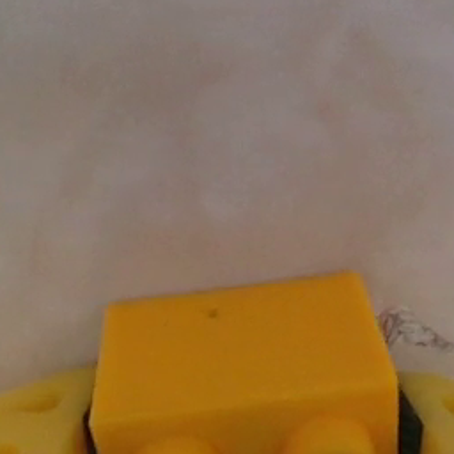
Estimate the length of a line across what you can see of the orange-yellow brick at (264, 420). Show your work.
Real span ≈ 3.2 cm
Edge pixels: (91, 420), (396, 420)
Span in the image = 396 − 91 = 305 px
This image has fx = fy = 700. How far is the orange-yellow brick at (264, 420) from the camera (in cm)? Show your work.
Distance = focal length × real span / span in the image = 700 × 3.2 / 305 = 7.3 cm
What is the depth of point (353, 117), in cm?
7.8
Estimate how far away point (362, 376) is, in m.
0.074
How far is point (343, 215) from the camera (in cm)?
8.4
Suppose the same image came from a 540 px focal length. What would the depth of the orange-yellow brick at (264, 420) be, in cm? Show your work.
Distance = focal length × real span / span in the image = 540 × 3.2 / 305 = 5.7 cm
